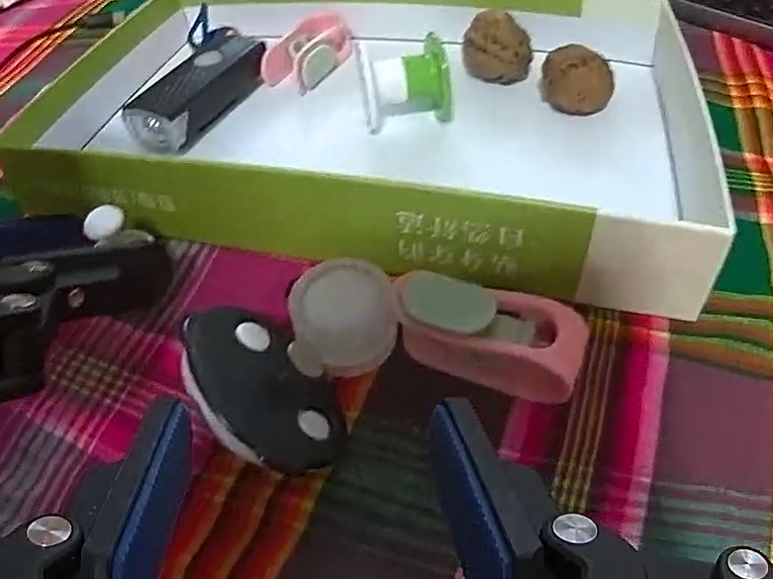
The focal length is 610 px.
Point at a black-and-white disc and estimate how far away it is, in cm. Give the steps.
Pixel: (269, 402)
Edge pixels: (185, 318), (327, 466)
Apparent size = √((327 − 185)² + (466 − 318)²) = 205 px
Actual size ≈ 4.6 cm
Depth = focal length × actual size / apparent size = 610 × 4.6 / 205 = 13.7 cm
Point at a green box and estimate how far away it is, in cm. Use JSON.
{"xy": [309, 214], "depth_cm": 16.7}
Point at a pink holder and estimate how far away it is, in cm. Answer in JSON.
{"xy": [497, 337], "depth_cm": 13.5}
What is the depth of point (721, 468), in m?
0.117
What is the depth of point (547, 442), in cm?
13.3
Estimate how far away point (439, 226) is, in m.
0.153
